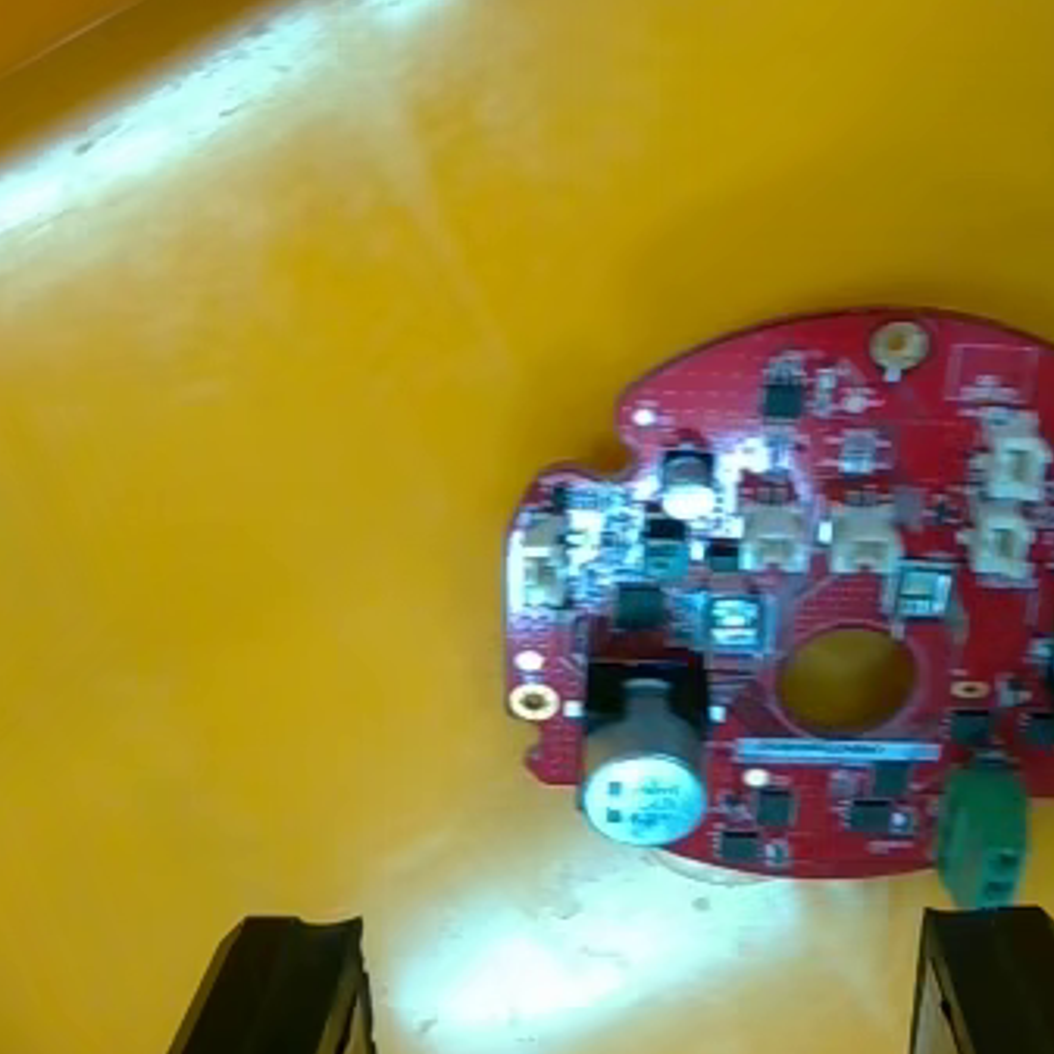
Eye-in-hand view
The physical width of the silver cylindrical component located at (648, 770) comes out to 14 millimetres.
Looking through the camera, the silver cylindrical component located at (648, 770) is about 149 millimetres away.
In camera coordinates, the green connector located at (983, 833) has a depth of 161 millimetres.
The actual distance between the green connector located at (983, 833) and the circuit board located at (961, 501) is close to 45 millimetres.
